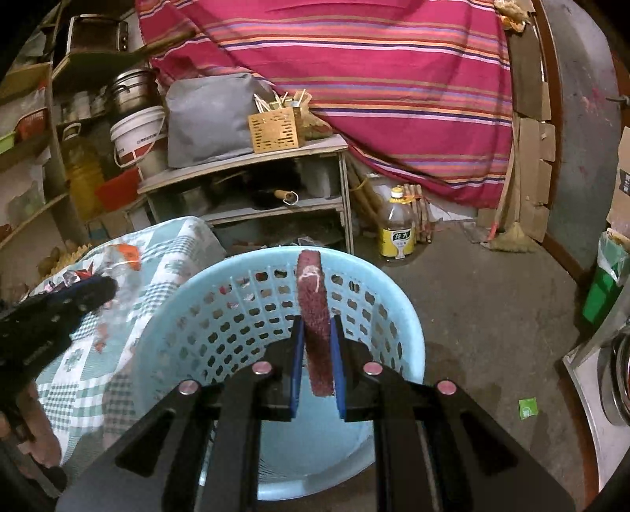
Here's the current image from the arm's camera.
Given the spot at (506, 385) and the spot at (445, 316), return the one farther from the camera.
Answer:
The spot at (445, 316).
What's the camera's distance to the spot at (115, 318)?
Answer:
Around 9.4 inches.
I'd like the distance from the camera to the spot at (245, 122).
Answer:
Around 27.1 inches.
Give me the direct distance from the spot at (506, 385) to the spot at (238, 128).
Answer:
Around 47.2 inches.
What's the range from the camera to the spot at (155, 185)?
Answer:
Around 27.8 inches.
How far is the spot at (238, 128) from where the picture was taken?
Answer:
Around 27.4 inches.
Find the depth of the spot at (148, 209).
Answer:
Around 30.7 inches.
